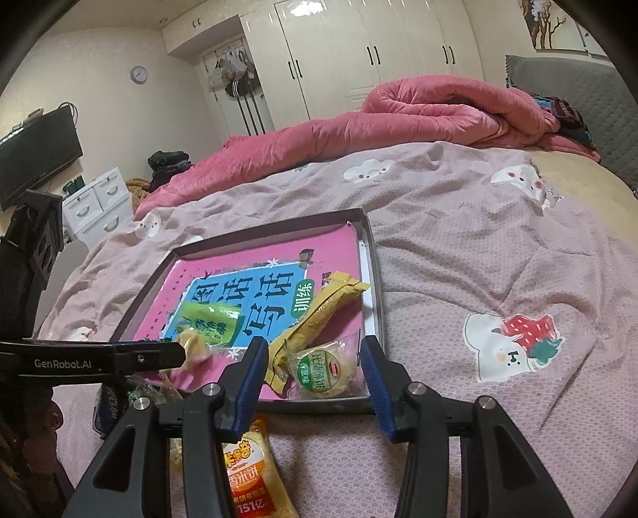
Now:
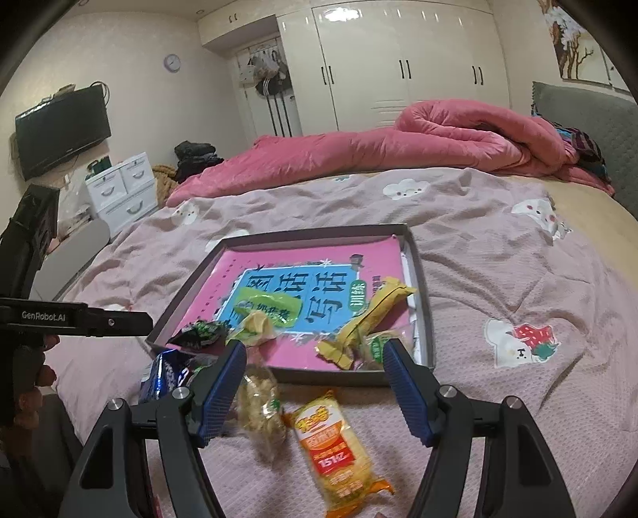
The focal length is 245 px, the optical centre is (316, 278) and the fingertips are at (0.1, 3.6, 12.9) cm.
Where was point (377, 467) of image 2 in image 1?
[312, 514]
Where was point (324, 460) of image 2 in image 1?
[243, 505]
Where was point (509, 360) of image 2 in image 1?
[496, 370]
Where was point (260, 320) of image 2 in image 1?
[186, 340]
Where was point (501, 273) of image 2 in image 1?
[482, 253]
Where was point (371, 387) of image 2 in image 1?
[309, 415]
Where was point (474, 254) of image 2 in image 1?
[447, 233]
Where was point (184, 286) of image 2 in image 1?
[133, 304]
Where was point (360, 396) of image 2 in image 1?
[295, 426]
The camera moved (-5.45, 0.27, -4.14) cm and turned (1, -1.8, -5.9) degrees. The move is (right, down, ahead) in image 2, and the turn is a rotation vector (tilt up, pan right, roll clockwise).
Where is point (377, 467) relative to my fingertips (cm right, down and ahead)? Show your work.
Same point in image 1: (312, 514)
Lens distortion: too large to triangulate
Estimated depth ≈ 13.0 cm
Right of the camera ≈ 4.3 cm
Down from the camera ≈ 13.3 cm
From the fingertips = (right, down, depth) - fingertips = (4.3, 13.3, 13.0) - (0.1, 3.6, 12.9) = (4.2, 9.7, 0.1) cm
Would closing now pinch that exact spot? no
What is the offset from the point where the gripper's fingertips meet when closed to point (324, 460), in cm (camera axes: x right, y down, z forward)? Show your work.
Same point in image 1: (243, 505)
Lens distortion: too large to triangulate
Estimated depth ≈ 12.6 cm
Right of the camera ≈ 0.5 cm
Down from the camera ≈ 11.7 cm
From the fingertips = (right, down, depth) - fingertips = (0.5, 11.7, 12.6) - (0.1, 3.6, 12.9) = (0.4, 8.1, -0.3) cm
Would closing now pinch that exact spot? no
